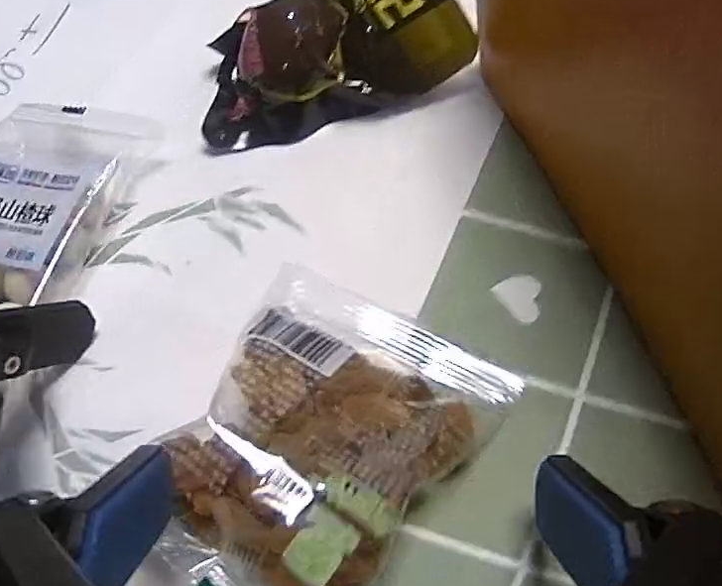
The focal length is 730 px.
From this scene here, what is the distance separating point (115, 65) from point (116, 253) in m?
0.103

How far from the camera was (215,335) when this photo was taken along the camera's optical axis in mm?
208

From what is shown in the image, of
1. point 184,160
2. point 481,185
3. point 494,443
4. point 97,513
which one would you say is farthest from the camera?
point 184,160

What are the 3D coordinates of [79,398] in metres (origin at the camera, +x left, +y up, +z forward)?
(0.081, -0.030, 0.202)

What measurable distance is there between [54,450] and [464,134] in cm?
16.1

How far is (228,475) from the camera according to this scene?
0.446 feet

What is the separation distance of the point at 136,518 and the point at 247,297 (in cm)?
10.7

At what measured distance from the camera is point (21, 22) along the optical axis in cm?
32.5

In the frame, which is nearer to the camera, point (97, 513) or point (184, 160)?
point (97, 513)

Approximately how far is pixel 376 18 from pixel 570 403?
136mm

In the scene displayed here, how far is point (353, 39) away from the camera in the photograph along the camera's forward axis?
237 mm

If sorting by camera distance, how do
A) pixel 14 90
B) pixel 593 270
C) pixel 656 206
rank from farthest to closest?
1. pixel 14 90
2. pixel 593 270
3. pixel 656 206

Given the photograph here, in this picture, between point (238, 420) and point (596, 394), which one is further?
point (596, 394)

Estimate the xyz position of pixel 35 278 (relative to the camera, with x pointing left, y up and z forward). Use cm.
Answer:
(9.7, 0.4, 20.8)

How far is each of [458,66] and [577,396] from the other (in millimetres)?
120

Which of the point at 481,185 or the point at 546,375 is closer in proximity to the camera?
the point at 546,375

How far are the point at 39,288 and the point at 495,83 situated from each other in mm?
160

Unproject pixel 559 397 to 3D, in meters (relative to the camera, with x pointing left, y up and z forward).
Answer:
(-0.051, -0.027, 0.185)

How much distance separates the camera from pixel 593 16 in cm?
15.5

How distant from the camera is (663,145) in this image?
0.145 meters

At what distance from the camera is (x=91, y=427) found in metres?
0.196

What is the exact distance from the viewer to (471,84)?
0.827 ft

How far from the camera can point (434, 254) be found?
0.214 meters
